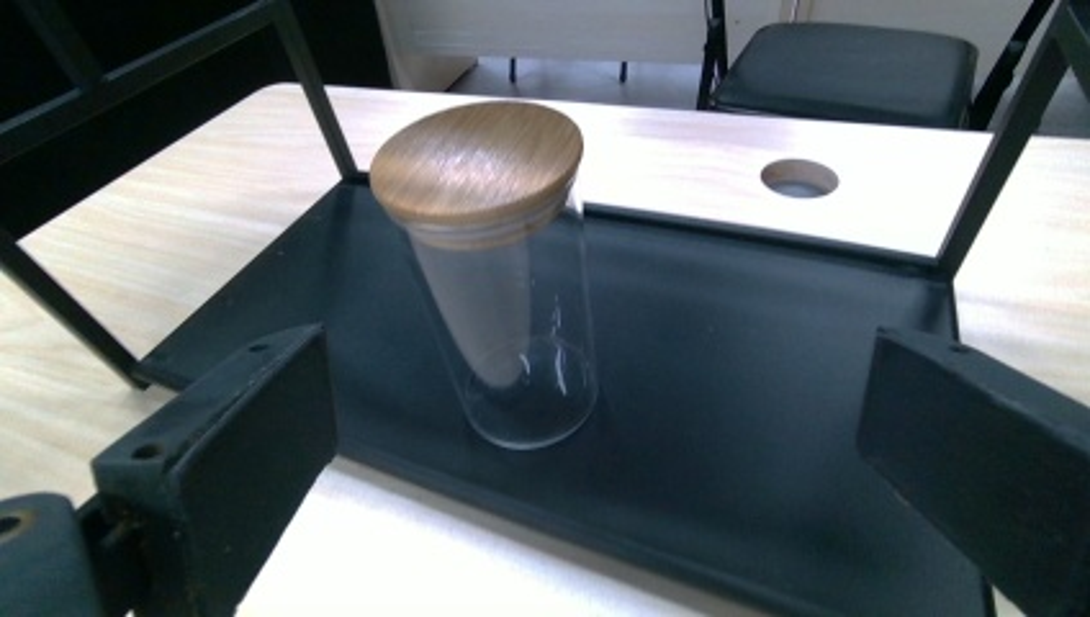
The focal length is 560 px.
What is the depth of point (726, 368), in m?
0.26
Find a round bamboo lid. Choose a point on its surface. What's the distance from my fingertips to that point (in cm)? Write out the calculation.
Where the fingertips would meet: pixel (588, 340), depth ≈ 11.2 cm
Round bamboo lid: pixel (474, 168), depth ≈ 16.7 cm
Forward = object depth - fingertip depth = 16.7 - 11.2 = 5.5 cm
Right of the fingertips ≈ -3.0 cm
Down from the fingertips ≈ -4.8 cm
Total distance = sqrt(forward^2 + right^2 + down^2) = sqrt(5.5^2 + (-3.0)^2 + (-4.8)^2) = 7.9 cm
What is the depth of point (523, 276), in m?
0.17
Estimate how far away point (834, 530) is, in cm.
20.4
